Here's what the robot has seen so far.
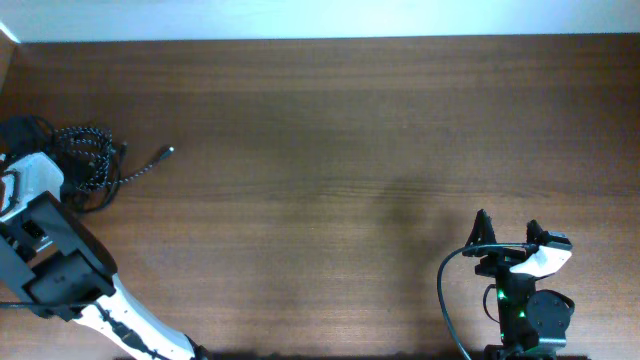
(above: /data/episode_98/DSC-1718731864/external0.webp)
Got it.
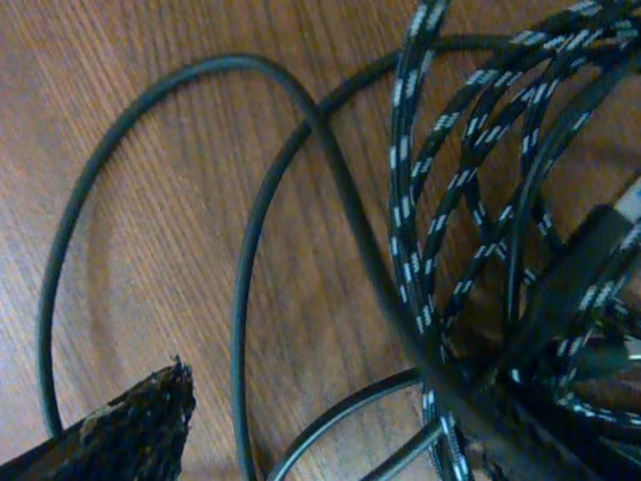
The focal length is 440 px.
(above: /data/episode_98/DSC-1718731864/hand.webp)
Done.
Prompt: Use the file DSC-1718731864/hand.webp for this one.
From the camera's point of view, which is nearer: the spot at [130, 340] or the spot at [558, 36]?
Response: the spot at [558, 36]

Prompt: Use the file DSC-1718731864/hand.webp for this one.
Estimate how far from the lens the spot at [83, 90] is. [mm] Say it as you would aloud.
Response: one hundred thirty-five millimetres

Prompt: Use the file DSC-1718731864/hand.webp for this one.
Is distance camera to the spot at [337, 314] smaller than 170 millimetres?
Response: yes

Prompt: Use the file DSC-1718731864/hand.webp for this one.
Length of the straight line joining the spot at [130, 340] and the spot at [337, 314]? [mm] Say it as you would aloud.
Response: sixty-four millimetres

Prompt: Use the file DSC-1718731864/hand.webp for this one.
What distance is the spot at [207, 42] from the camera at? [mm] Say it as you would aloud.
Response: one hundred thirty-one millimetres

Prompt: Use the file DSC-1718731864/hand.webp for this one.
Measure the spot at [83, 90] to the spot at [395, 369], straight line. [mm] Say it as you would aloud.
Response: one hundred twenty-seven millimetres

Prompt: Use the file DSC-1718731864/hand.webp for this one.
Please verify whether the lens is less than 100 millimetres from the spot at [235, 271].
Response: no

